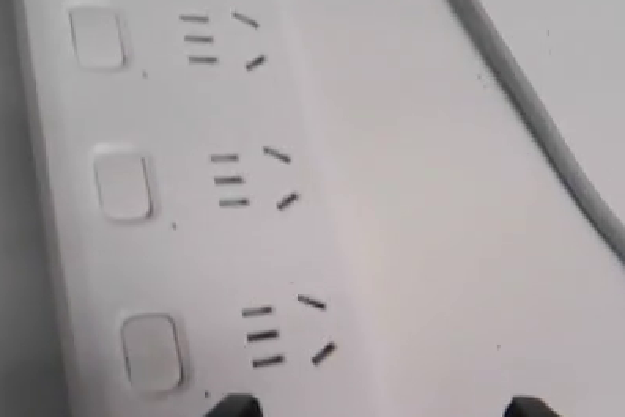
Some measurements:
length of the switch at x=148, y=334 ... 18 mm
